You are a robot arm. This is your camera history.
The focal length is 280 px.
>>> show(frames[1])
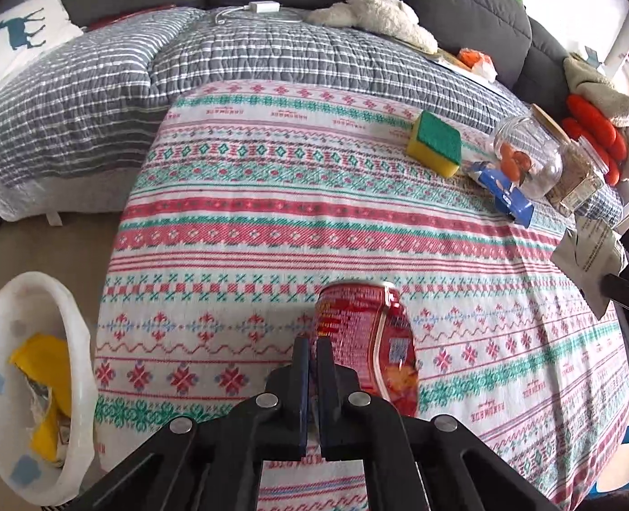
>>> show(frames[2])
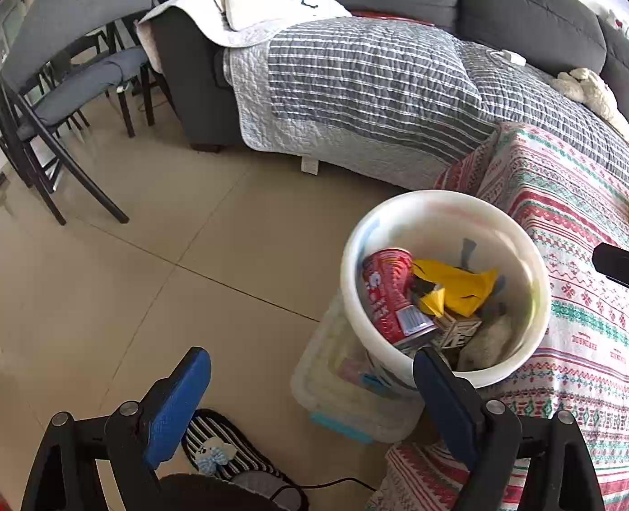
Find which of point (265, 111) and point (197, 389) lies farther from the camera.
Point (265, 111)
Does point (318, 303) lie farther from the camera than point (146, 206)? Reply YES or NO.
NO
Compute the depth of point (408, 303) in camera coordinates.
20.4 centimetres
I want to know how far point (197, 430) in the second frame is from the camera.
36.2 centimetres
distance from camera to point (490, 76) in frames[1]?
59.8 centimetres
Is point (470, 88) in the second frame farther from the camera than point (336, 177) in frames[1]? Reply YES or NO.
YES
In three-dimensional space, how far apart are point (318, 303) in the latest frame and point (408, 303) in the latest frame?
33.3 centimetres
